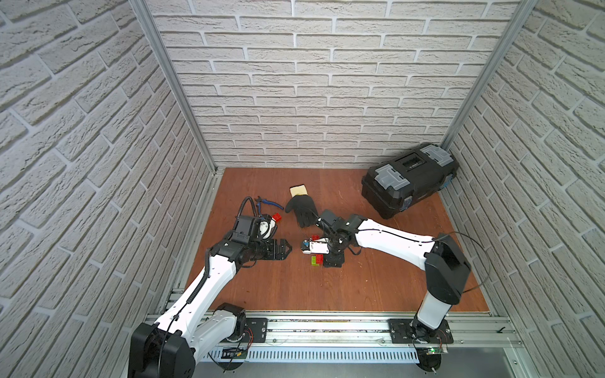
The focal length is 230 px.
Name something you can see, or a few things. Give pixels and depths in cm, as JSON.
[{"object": "black work glove", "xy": [302, 204], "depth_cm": 107.9}, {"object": "black plastic toolbox", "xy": [392, 186], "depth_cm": 92.5}]
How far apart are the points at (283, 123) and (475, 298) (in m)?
1.043
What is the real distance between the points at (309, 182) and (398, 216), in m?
0.463
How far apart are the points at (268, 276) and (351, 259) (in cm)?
33.3
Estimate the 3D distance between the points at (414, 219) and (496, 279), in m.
0.352
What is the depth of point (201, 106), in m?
0.995
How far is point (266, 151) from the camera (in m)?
1.187
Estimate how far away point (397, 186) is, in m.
0.925
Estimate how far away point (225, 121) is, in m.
1.052
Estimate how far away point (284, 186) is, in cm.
115.5
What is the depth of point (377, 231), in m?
0.567
